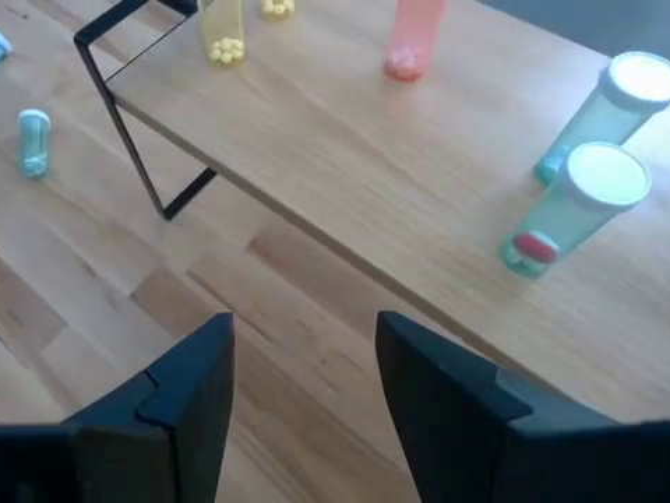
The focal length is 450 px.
Is the gripper's horizontal pixel coordinate larger or smaller than the pink-red bottle at [418, 30]'s, when x is measured from the left edge of the camera image?
Answer:
smaller
To move the view from the cap at [641, 78] over to the pink-red bottle at [418, 30], should the frame pan right or left?
Answer:
left
If someone slid the cap at [641, 78] farther out on the gripper's same side, would it move right or left as seen by the camera?
Answer:
right
